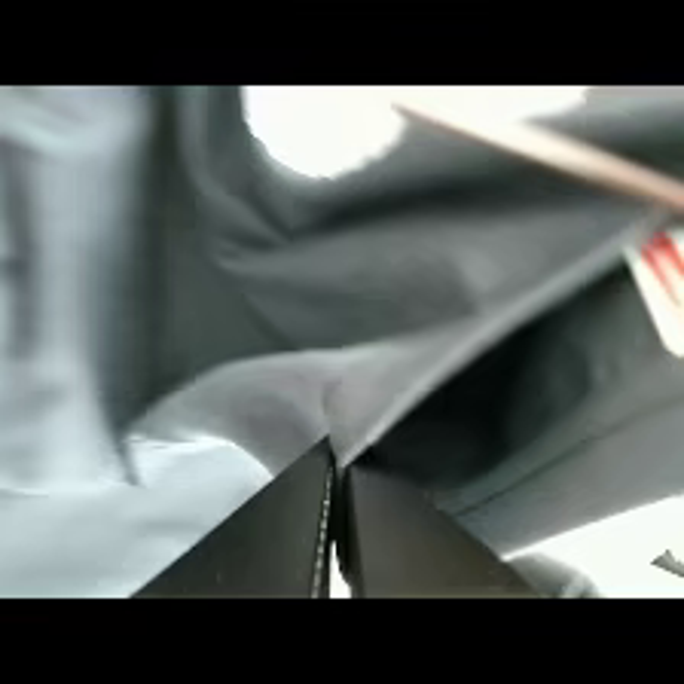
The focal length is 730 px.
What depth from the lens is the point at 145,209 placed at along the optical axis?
0.289 meters

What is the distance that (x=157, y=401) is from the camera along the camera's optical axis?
0.319m

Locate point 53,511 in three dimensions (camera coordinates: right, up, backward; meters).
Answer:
(-0.109, -0.065, -0.302)

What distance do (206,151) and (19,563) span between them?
185 mm

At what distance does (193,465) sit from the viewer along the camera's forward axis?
0.346m

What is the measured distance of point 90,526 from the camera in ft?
1.039

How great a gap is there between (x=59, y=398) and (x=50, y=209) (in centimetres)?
7.3

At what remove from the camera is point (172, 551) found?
35.1 centimetres

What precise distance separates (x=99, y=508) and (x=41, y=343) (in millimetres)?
84

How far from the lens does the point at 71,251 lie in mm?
271

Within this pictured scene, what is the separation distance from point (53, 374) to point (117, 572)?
0.345 feet

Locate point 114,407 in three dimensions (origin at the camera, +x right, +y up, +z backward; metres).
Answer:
(-0.085, -0.022, -0.304)

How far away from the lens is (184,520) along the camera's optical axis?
1.155 ft

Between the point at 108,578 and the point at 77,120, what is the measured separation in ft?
0.645

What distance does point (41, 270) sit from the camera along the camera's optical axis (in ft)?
0.872

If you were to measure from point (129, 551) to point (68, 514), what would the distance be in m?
0.039

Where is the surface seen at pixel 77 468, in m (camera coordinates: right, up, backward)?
(-0.099, -0.047, -0.301)

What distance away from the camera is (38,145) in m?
0.252
